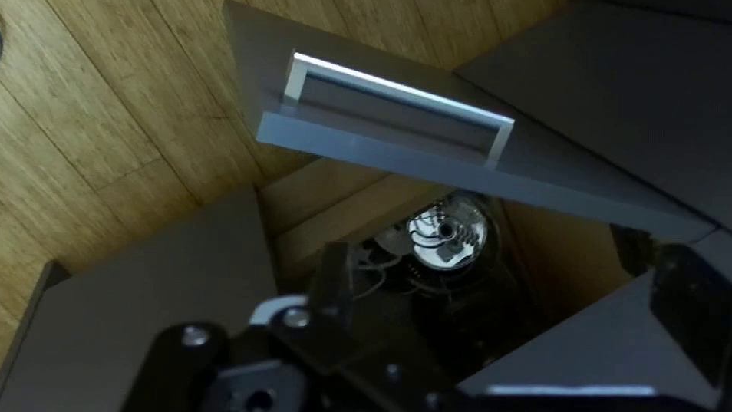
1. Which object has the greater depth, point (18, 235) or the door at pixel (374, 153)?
Point (18, 235)
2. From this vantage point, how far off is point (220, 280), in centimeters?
About 77.9 centimeters
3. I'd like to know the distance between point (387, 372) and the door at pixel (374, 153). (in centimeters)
About 26.7 centimeters
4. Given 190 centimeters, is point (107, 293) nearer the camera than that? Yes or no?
Yes
